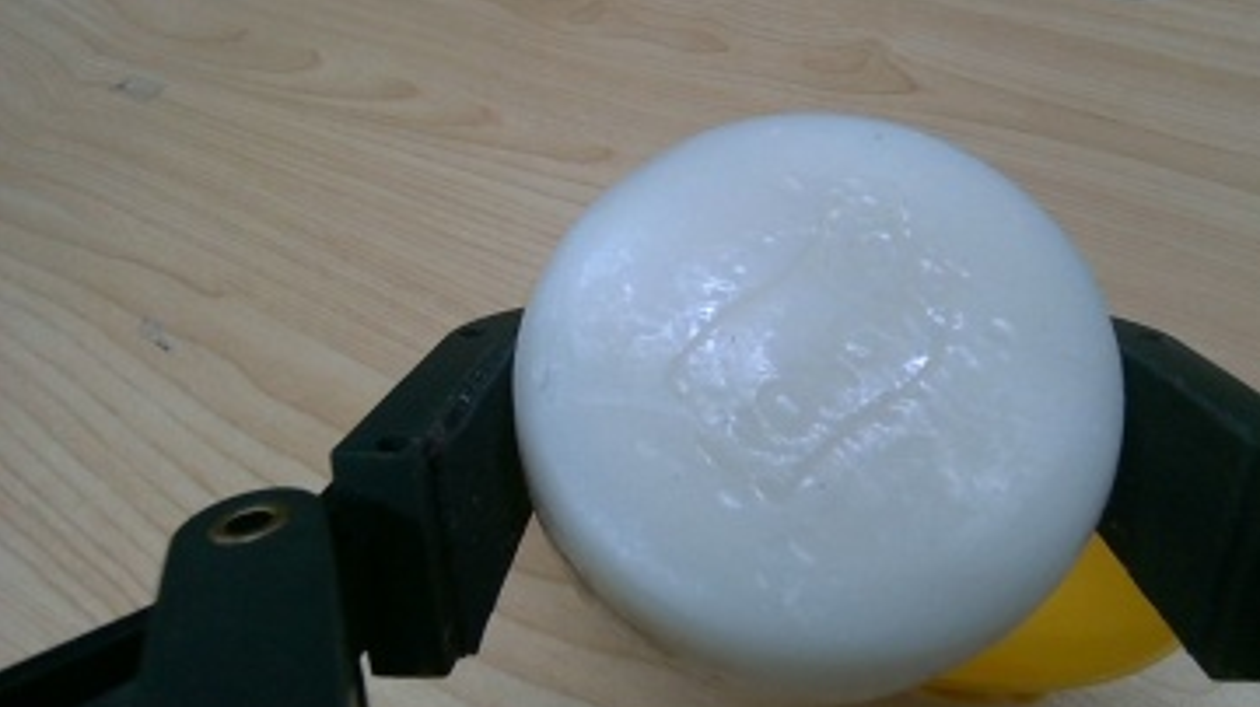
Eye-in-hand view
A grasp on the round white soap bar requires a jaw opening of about 6.2 cm.
